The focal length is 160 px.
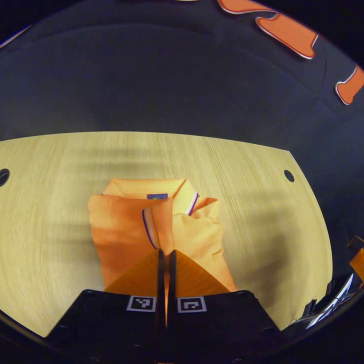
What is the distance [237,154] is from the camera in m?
0.44

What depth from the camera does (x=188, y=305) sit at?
6.0 cm

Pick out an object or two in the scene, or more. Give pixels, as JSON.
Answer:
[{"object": "shirt", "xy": [126, 232]}]

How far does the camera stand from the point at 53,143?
306mm

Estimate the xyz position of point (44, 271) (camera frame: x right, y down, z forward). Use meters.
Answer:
(-0.232, 0.175, 0.157)

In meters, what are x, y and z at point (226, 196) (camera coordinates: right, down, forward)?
(0.099, 0.035, 0.345)

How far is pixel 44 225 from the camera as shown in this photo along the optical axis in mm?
206

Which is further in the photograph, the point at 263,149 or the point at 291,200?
the point at 263,149

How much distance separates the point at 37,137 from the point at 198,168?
454 mm

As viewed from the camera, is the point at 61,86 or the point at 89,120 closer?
the point at 61,86

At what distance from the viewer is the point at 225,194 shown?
34.8 cm

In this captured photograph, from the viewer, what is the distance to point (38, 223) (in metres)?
0.20

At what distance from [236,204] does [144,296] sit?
306 millimetres

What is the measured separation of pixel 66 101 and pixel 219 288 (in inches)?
16.13

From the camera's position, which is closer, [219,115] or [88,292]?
[88,292]

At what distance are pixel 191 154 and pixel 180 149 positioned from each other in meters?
0.03

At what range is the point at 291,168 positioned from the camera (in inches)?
19.59

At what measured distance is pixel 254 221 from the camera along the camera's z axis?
1.088 feet
